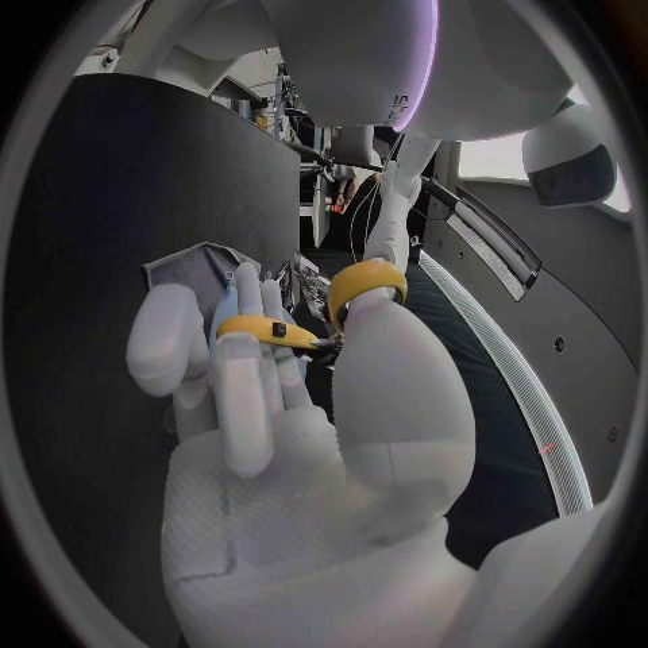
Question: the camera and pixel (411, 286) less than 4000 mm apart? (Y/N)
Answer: Y

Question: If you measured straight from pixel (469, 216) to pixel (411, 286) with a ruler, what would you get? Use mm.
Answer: about 1713 mm

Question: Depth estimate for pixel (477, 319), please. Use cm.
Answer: about 140.4 cm

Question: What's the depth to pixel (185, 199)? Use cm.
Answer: about 20.3 cm

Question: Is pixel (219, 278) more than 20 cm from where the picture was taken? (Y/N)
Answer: Y

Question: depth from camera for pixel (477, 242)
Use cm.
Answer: about 46.4 cm

